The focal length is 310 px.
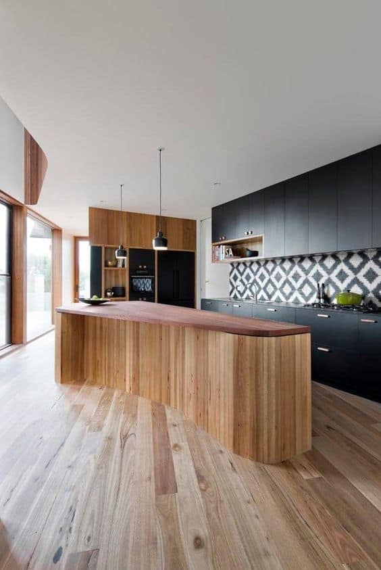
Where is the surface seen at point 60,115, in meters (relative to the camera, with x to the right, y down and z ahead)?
(-1.08, -1.41, 2.62)

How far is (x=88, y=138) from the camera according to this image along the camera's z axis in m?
3.05

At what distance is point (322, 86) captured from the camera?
88.0 inches

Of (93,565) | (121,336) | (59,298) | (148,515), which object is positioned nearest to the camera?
(93,565)

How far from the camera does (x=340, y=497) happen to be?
169 cm

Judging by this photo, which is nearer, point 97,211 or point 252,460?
point 252,460

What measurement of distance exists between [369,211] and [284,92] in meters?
1.63

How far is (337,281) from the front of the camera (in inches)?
157

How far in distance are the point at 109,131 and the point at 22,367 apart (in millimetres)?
3214

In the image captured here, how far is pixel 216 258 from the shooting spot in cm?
575

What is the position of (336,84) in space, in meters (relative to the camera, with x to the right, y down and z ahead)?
(1.02, -1.40, 2.21)

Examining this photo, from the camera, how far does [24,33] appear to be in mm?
1761

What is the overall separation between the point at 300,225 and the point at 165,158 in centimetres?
189

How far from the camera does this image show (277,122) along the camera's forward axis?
2.73 m

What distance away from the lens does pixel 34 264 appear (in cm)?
669

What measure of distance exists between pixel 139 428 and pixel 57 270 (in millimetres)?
6525

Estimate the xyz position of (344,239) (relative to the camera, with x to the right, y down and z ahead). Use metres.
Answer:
(1.71, -0.50, 3.48)

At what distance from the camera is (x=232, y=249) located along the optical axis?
5785mm

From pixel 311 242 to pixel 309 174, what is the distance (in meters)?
0.86

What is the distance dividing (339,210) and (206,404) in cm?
260

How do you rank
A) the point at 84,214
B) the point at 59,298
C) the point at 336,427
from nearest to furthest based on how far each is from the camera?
1. the point at 336,427
2. the point at 84,214
3. the point at 59,298

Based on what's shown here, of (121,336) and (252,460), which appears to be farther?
(121,336)
